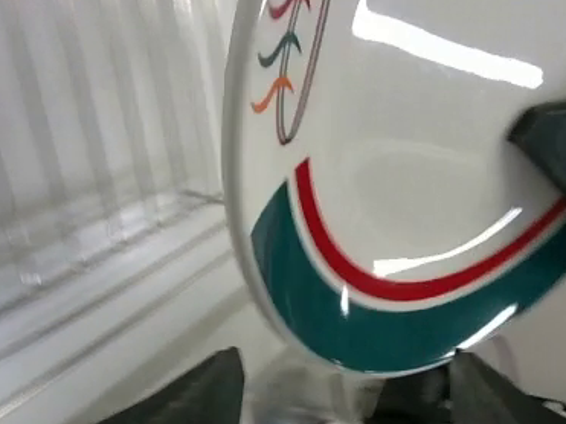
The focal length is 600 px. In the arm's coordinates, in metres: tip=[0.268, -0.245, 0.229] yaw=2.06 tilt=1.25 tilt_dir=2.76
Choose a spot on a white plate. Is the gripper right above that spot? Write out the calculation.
White plate: pixel (397, 231)
Spot straight below the gripper: (301, 354)
Error right in the image: about 0.037 m
Error up in the image: about 0.029 m
Image right, in the arm's axes = (cos(yaw), sin(yaw)) = (cos(2.06), sin(2.06)) = (-0.470, 0.883)
Image up, in the arm's axes = (-sin(yaw), cos(yaw)) = (-0.883, -0.470)
Move = error right * image right + error up * image up = 0.037 * (-0.470, 0.883) + 0.029 * (-0.883, -0.470) = (-0.043, 0.019) m
Goal = tip + move = (0.268, -0.245) + (-0.043, 0.019) = (0.225, -0.226) m
Distance to move = sqrt((-0.043)^2 + 0.019^2) = 0.047 m
Lined up (within 0.02 m)? 0.047 >= 0.02, so no
